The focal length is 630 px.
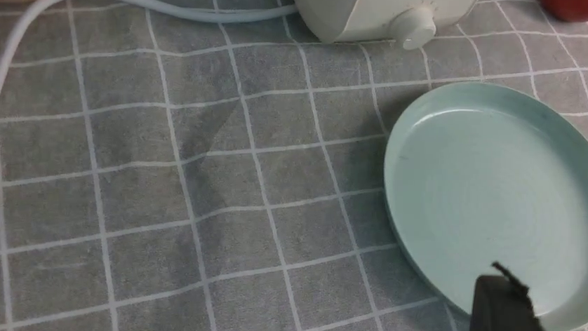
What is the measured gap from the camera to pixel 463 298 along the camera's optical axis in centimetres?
39.4

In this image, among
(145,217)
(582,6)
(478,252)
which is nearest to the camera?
(145,217)

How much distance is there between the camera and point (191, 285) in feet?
1.152

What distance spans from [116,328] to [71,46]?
0.575 ft

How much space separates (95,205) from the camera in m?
0.357

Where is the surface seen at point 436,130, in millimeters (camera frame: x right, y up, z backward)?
(103, 25, -452)

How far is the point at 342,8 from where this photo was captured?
15.98 inches

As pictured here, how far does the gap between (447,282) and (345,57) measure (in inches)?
6.87

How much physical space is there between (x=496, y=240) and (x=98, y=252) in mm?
255

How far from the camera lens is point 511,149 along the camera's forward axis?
0.468 m

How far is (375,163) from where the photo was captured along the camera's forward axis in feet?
1.407

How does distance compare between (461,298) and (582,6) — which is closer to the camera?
(461,298)

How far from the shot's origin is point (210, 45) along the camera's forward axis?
1.405ft

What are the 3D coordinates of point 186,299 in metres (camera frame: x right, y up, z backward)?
(-0.058, -0.073, -0.347)

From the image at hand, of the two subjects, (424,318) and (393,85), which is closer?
(424,318)

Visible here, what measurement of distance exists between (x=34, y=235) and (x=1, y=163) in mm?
46

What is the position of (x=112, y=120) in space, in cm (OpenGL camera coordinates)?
(-10.7, 2.6, -38.2)

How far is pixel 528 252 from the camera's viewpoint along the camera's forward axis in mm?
429

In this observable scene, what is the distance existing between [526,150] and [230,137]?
0.227 metres

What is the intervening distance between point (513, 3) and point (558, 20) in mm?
47

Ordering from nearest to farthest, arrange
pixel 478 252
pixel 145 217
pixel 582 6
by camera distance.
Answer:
pixel 145 217, pixel 478 252, pixel 582 6

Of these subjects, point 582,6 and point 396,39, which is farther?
point 582,6

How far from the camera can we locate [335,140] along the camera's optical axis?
1.401ft
